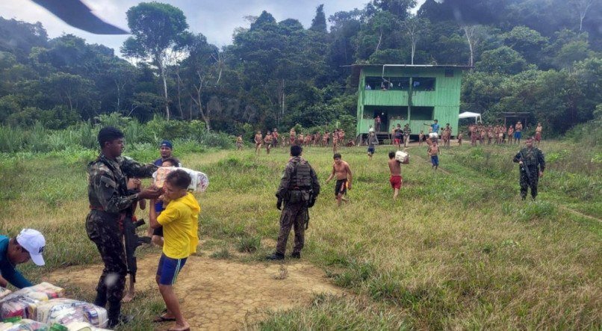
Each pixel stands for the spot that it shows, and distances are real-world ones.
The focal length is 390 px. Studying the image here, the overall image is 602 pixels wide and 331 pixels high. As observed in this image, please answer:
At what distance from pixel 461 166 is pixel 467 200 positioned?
299 inches

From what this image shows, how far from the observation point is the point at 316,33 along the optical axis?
48125 mm

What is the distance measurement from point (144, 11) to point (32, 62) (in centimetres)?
1525

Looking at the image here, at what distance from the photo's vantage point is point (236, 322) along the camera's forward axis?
144 inches

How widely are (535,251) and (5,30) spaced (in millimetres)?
10453

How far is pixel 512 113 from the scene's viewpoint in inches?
1206

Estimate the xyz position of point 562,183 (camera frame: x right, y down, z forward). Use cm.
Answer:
(750, 51, 1134)

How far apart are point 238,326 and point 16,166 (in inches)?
538

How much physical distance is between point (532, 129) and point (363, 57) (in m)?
20.1

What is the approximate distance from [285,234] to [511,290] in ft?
9.23

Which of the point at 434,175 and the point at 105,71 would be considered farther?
the point at 105,71

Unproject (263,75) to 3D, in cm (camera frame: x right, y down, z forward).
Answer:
(-349, -829, 3653)

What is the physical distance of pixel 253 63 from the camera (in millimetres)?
35938

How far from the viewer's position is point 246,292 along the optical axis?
14.2ft

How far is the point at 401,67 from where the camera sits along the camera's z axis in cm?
2798

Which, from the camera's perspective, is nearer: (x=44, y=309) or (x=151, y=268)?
(x=44, y=309)

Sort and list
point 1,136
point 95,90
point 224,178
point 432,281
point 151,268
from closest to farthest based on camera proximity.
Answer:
point 432,281
point 151,268
point 224,178
point 1,136
point 95,90

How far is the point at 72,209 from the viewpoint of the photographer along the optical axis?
26.1 feet

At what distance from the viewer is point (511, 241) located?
5.61m

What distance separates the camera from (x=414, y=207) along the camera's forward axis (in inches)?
320

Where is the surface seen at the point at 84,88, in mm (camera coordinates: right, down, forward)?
(-17502, -6227, 31953)

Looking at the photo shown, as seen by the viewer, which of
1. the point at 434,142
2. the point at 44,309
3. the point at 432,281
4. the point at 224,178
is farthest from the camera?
the point at 434,142

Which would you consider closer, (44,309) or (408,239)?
(44,309)
